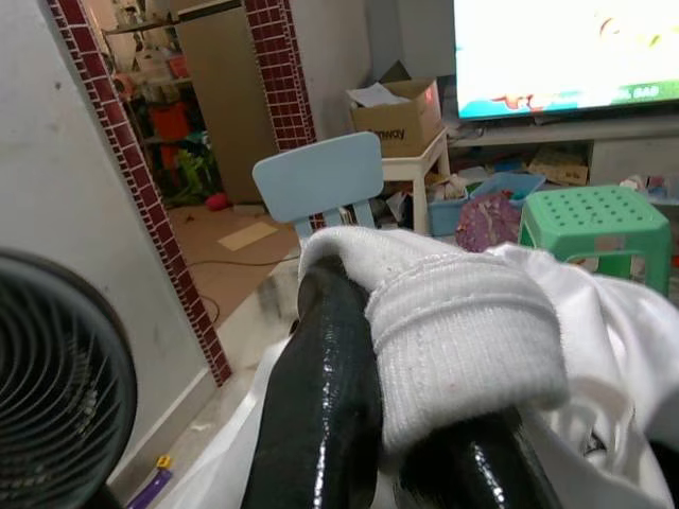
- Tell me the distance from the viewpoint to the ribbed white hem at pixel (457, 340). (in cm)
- 5.7 centimeters
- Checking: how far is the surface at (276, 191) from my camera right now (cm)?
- 119.8 centimeters
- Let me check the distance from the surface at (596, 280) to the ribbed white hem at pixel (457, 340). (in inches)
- 14.4 inches
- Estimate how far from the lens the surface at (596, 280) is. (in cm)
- 36.5 centimeters
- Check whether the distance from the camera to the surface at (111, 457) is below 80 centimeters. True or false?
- true
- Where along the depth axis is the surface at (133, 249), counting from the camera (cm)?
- 104.7 centimeters
